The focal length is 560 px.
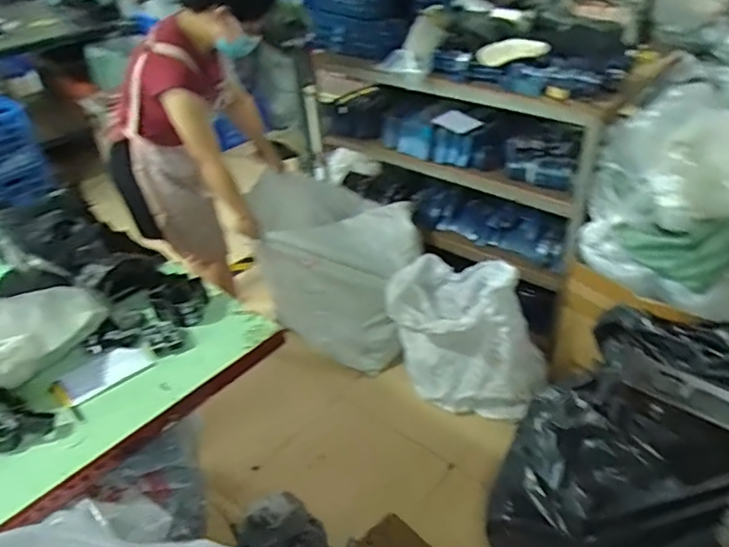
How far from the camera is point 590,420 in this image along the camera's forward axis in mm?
1082

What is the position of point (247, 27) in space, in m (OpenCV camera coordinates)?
(-0.296, -0.625, 1.449)

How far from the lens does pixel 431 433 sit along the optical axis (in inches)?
74.76

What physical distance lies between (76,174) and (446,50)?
5.805 feet

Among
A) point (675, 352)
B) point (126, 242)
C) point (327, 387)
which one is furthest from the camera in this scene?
point (327, 387)

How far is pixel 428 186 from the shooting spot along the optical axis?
6.791 ft

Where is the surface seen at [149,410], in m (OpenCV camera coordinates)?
(-0.384, 0.247, 1.039)

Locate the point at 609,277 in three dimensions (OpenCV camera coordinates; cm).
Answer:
(72.1, 1.2, 159.3)

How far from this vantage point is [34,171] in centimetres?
238.8

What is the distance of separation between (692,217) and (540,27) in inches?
31.94

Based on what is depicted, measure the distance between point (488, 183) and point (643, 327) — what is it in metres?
0.907

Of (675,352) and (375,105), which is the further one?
(375,105)

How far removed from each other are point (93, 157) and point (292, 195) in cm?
116.5

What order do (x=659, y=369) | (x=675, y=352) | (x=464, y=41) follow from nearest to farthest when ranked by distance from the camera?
(x=659, y=369) → (x=675, y=352) → (x=464, y=41)

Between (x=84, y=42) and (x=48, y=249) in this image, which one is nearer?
(x=48, y=249)

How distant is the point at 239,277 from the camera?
98.42 inches

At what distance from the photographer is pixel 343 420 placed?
1.881 meters

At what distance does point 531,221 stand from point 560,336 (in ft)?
1.363

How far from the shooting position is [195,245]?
180.1 cm

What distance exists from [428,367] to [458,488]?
41.9 centimetres

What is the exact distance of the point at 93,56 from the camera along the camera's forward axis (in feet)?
7.734

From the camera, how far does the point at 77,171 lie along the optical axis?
2588mm

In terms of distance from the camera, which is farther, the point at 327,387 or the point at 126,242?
the point at 327,387
